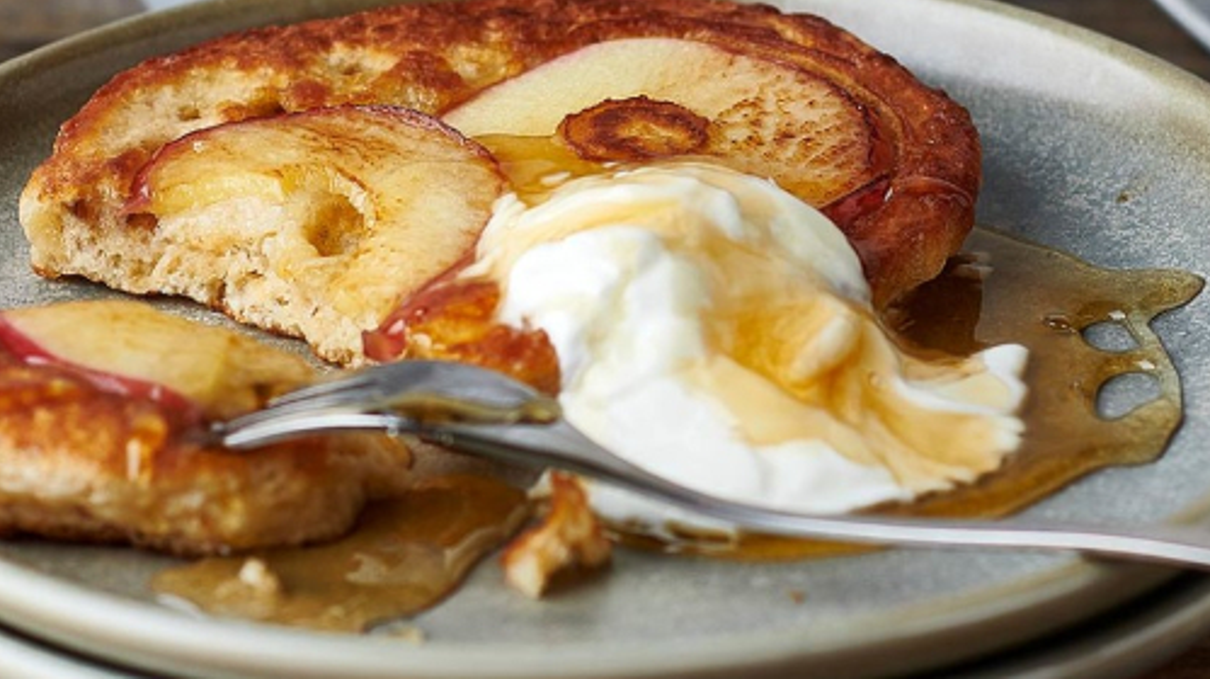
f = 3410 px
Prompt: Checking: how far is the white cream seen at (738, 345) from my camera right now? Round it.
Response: 16 inches, roughly.

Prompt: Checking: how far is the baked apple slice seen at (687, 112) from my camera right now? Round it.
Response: 19 inches, roughly.

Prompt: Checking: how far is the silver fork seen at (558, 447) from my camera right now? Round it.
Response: 16 inches, roughly.

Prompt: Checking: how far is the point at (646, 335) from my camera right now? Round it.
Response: 16 inches, roughly.

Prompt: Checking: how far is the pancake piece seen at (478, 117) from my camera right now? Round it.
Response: 19 inches, roughly.

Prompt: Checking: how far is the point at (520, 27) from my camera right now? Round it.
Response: 20 inches, roughly.

